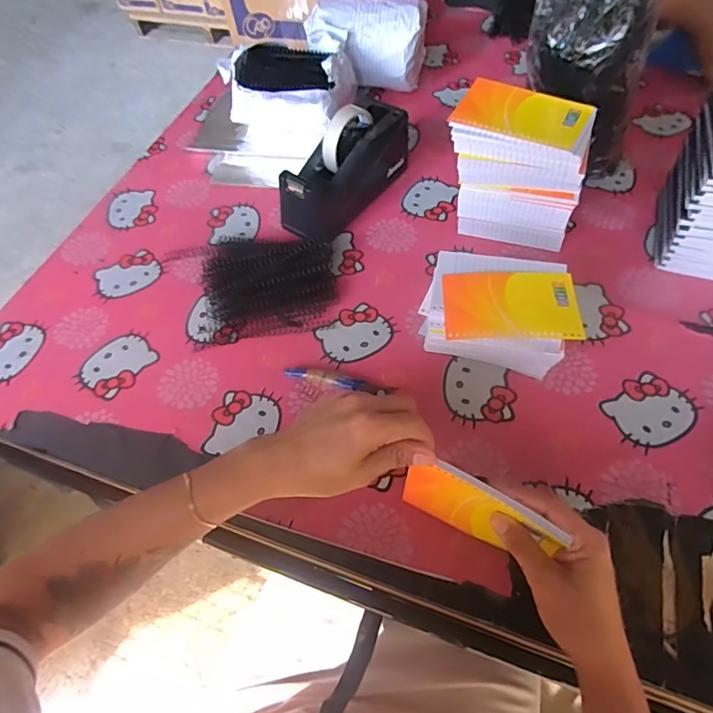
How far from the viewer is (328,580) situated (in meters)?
0.462

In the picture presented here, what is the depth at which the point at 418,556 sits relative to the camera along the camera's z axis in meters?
0.427

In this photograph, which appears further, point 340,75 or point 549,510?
point 340,75

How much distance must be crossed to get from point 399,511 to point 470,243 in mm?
362

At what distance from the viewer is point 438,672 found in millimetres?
538

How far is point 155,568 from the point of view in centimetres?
36.3

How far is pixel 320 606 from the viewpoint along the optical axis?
580mm

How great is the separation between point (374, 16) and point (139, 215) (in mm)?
480

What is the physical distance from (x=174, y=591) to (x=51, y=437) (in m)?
0.894

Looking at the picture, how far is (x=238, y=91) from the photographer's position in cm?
72.3

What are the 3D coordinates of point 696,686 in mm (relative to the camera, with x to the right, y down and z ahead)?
(263, 254, 373)

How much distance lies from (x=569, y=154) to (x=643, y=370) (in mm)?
240

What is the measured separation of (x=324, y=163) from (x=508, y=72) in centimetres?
45.5

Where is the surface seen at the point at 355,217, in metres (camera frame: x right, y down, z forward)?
(-0.001, -0.193, 0.660)

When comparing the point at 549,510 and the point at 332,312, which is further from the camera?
the point at 332,312

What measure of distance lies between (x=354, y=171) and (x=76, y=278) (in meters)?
0.399

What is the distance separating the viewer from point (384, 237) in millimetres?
642

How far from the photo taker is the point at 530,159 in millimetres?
491

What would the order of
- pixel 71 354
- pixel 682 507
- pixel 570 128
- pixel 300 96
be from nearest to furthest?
pixel 682 507 → pixel 570 128 → pixel 71 354 → pixel 300 96

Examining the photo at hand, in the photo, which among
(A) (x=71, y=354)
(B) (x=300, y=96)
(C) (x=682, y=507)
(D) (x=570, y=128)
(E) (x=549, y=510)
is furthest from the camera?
(B) (x=300, y=96)

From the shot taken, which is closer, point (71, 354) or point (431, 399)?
point (431, 399)

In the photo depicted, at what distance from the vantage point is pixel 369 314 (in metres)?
0.576

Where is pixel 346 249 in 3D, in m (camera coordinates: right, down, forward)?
(-0.013, -0.143, 0.630)
